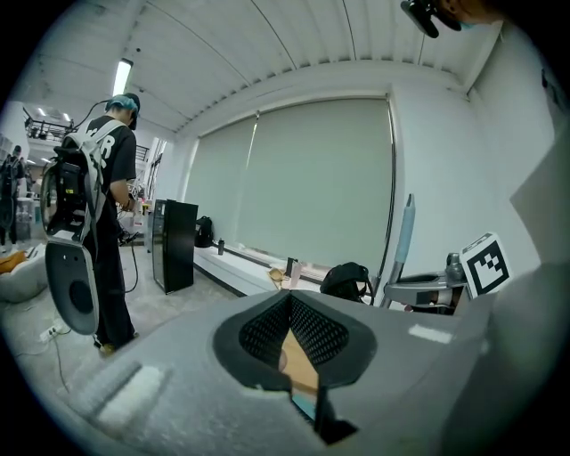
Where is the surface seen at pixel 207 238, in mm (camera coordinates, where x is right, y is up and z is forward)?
(-1245, -190, 1907)

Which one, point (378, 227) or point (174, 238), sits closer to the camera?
point (378, 227)

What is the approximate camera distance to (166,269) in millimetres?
1094

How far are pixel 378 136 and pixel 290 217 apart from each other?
1218mm

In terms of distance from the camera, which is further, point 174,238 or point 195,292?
point 195,292

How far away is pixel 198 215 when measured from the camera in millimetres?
2170

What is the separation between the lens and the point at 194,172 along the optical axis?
89.36 inches

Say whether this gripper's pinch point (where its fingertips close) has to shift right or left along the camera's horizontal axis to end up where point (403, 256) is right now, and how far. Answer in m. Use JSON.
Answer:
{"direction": "right", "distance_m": 0.180}

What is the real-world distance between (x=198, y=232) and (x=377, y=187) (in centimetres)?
233.8

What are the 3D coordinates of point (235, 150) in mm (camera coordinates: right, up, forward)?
(-784, 1137, 1779)

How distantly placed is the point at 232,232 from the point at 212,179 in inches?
40.32

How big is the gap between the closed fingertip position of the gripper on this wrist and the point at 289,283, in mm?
1283

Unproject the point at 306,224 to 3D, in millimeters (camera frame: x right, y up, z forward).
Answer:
(186, 12, 1326)

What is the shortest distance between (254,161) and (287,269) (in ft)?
4.565

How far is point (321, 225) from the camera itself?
4.169ft

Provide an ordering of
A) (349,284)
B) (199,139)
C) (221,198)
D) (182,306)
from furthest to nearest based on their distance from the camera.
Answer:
(199,139) → (221,198) → (182,306) → (349,284)

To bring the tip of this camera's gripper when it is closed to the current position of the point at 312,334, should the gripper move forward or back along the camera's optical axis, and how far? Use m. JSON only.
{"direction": "back", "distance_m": 0.033}

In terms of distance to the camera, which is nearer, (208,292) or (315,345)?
(315,345)

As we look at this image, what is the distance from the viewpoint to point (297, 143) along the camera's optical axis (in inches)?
53.89

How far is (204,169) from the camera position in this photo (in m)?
2.117

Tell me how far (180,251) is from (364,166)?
6.879 ft

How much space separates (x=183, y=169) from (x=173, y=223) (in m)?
1.897

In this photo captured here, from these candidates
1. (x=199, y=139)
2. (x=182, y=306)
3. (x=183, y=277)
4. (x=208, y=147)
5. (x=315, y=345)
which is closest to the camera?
(x=315, y=345)

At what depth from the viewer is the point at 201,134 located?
219.6cm

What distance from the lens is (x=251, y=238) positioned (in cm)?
161.8

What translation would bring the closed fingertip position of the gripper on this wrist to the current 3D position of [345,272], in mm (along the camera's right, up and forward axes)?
(441, -311, 874)

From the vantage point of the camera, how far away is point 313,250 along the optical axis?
51.23 inches
